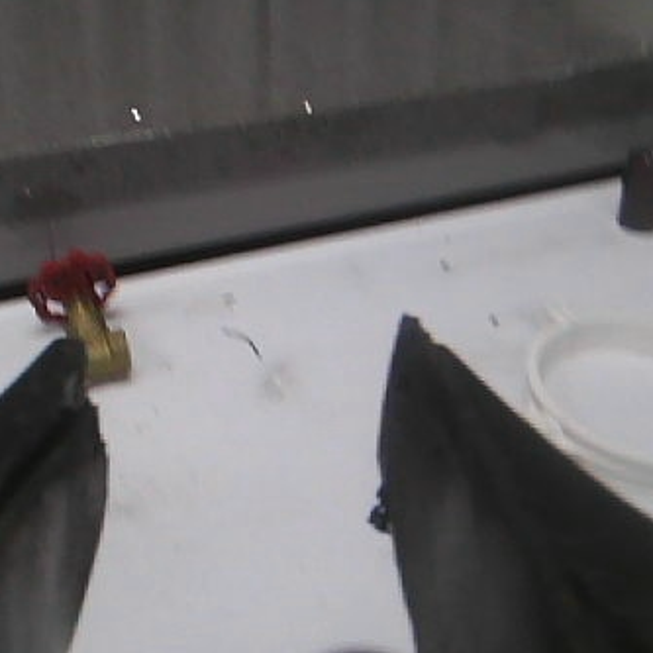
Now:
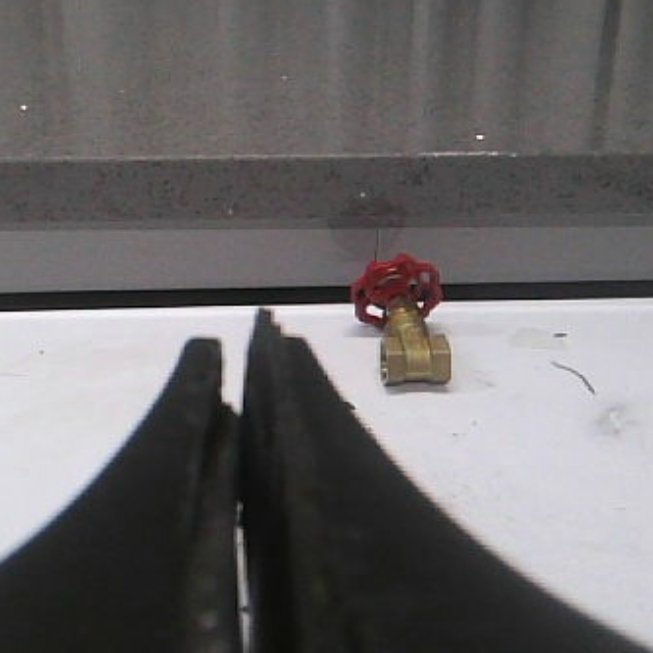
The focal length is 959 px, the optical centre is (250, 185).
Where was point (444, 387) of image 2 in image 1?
[127, 379]
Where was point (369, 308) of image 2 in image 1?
[50, 305]
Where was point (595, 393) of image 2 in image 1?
[260, 355]
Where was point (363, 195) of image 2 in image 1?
[29, 193]
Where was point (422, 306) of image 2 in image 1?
[101, 296]
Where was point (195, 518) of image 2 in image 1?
on the gripper
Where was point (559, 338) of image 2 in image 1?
[228, 303]
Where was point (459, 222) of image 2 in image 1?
[127, 203]
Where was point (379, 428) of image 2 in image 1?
hidden
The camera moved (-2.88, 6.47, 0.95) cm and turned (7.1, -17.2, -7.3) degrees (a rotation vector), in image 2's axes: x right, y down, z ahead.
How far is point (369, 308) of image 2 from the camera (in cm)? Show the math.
Same point in image 1: (50, 305)
Lens distortion: small
With the camera's turn undone = (50, 305) rotated by (-7.1, 17.2, 7.3) degrees = (318, 417)
Parallax in y = 417 - 308 = 109 px
Pixels from centre = 417 - 185 = 232 px
Depth = (focal length · move down - pixels from centre · move ahead) / parallax = (959 · 6.47 - 232 · 0.95) / 109 = (6204.73 - 220.4) / 109 = 5984.33 / 109 = 54.9 cm
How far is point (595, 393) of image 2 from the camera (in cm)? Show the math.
Same point in image 1: (260, 355)
Lens distortion: small
With the camera's turn undone = (260, 355) rotated by (-7.1, 17.2, 7.3) degrees = (530, 512)
Parallax in y = 512 - 393 = 119 px
Pixels from centre = 512 - 185 = 327 px
Depth = (focal length · move down - pixels from centre · move ahead) / parallax = (959 · 6.47 - 327 · 0.95) / 119 = (6204.73 - 310.65) / 119 = 5894.08 / 119 = 49.5 cm
